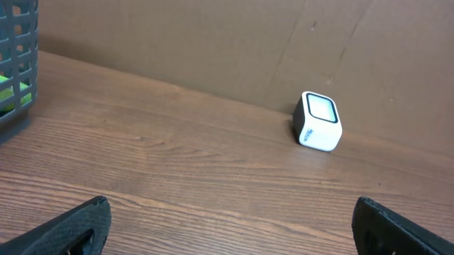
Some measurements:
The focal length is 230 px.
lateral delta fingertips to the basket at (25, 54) 0.248 m left, approximately.
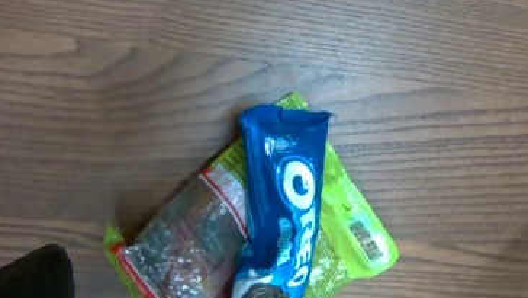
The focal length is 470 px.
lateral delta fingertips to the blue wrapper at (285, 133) 0.018 m left, approximately.
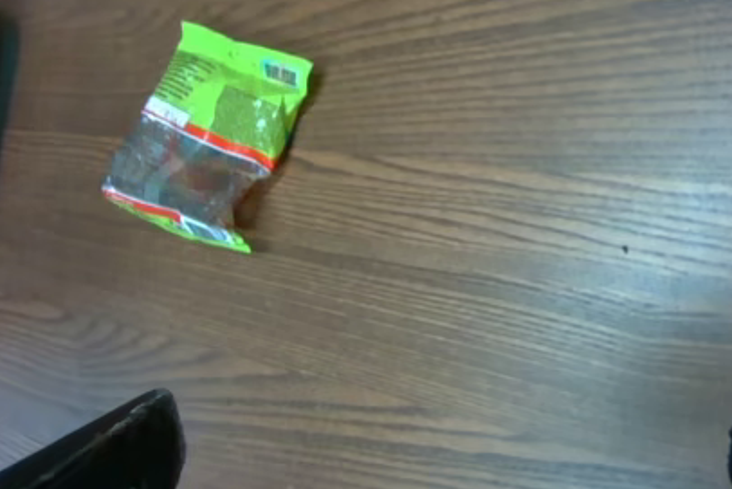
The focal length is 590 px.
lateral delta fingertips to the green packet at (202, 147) 0.192 m left, approximately.
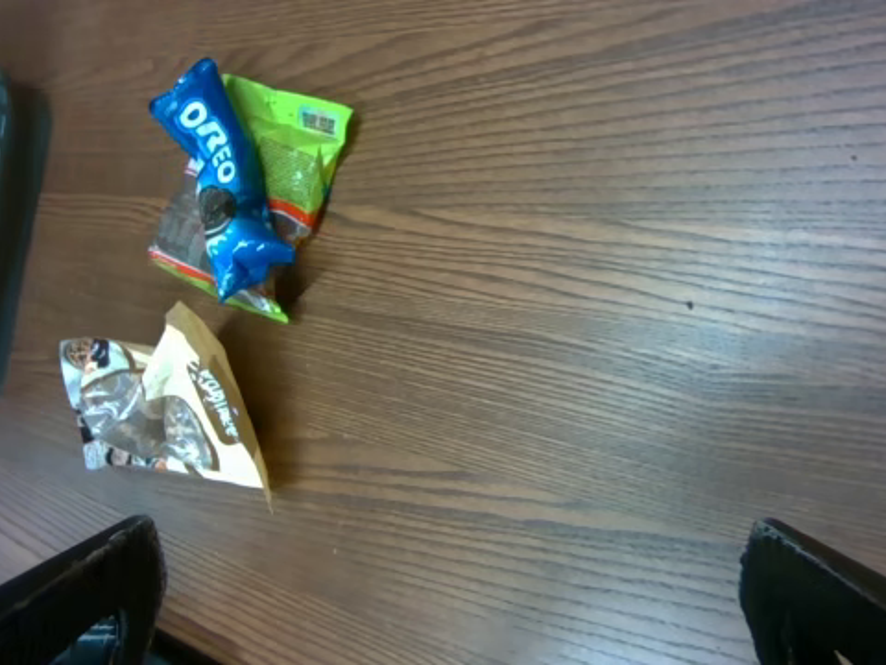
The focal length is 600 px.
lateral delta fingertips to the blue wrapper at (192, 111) 0.178 m left, approximately.
